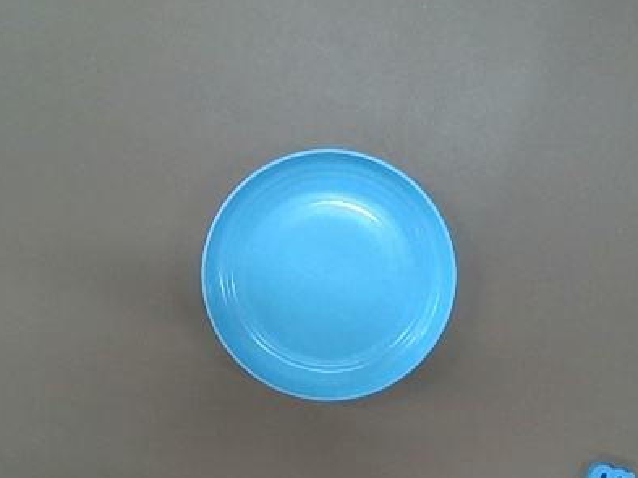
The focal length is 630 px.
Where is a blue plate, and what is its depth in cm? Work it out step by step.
Location: (327, 274)
Opposite edges: (203, 274), (455, 274)
Apparent span = 455 - 203 = 252 px
True span ≈ 19.6 cm
Depth = focal length · true span / apparent span = 630 · 19.6 / 252 = 49.0 cm
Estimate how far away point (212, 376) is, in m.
0.54
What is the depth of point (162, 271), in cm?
51.7
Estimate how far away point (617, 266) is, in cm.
50.0
